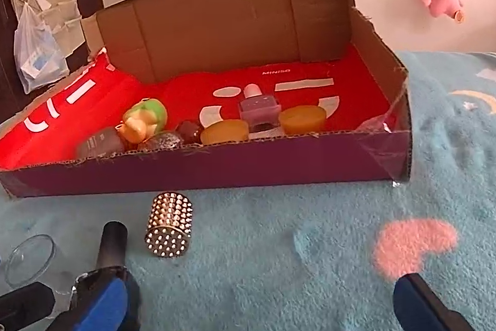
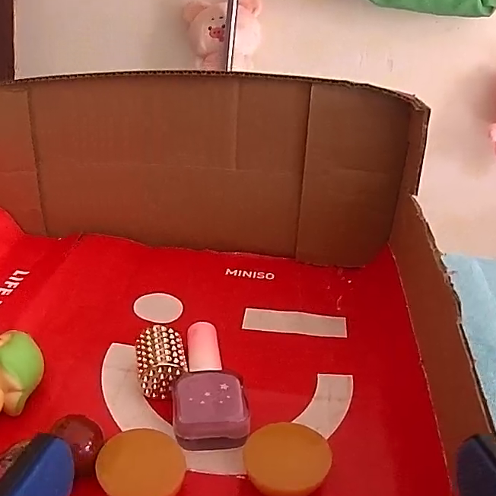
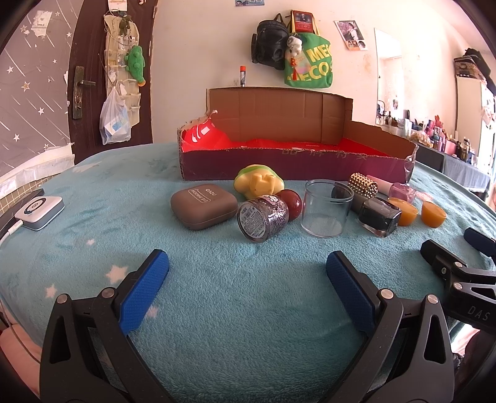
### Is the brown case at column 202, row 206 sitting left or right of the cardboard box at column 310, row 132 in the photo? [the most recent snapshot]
left

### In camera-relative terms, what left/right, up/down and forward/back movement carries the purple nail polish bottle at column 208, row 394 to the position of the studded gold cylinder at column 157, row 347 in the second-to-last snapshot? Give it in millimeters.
left 28, then up 20, then forward 18

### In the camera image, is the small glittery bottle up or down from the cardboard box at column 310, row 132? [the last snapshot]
down

